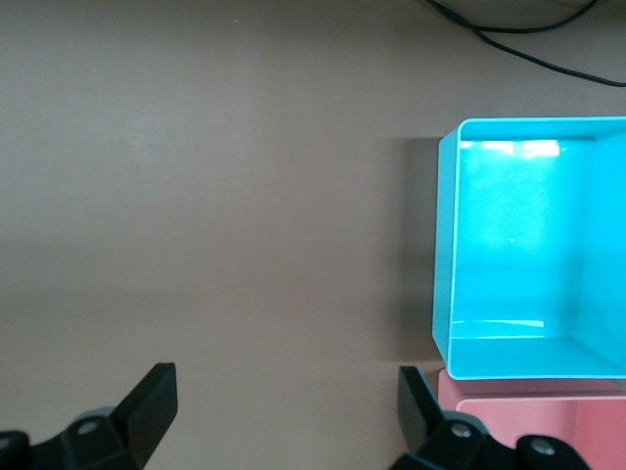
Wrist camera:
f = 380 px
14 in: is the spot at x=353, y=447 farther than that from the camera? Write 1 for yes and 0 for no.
1
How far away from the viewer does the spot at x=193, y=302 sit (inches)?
Somewhere near 22.2 in.
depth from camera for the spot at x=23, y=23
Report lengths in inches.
Close to 20.0 in.
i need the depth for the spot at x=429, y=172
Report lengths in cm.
It's about 53.3 cm away.
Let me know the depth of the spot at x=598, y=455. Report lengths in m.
0.555 m.
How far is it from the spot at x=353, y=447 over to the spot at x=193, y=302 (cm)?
About 34.3 cm.
